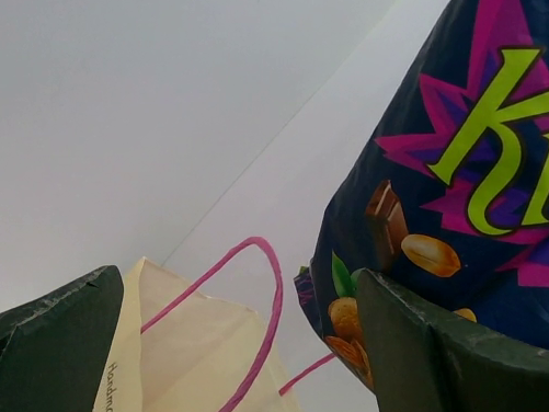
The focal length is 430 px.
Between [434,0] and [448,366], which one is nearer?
[448,366]

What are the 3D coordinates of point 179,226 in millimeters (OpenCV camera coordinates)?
(-139, 30, 620)

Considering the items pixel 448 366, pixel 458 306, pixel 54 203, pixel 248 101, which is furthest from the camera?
pixel 248 101

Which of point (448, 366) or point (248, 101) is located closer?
point (448, 366)

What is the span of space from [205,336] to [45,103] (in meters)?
0.214

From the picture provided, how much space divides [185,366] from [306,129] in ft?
1.223

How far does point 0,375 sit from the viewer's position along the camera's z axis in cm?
7.7

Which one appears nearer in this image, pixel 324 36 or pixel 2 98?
pixel 2 98

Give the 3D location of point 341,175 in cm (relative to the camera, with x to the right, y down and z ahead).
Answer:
(8.8, -3.9, 57.7)

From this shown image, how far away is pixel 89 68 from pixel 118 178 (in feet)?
0.474

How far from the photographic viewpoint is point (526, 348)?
0.080 metres

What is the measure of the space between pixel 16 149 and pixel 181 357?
208 millimetres

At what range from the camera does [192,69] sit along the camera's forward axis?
0.408m

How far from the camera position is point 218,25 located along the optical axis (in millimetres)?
391

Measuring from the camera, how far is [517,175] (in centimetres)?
11.0

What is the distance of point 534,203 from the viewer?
112mm

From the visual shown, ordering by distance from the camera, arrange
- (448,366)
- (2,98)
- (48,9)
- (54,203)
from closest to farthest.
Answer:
1. (448,366)
2. (48,9)
3. (2,98)
4. (54,203)

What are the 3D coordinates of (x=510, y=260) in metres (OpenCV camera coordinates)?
(0.064, 0.015, 0.119)

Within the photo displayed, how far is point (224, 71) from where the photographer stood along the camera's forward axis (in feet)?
1.449

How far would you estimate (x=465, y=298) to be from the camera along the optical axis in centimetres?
12.6

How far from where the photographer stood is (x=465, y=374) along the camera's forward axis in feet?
0.240

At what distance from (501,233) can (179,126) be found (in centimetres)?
38.7

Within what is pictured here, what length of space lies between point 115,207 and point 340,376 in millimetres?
359
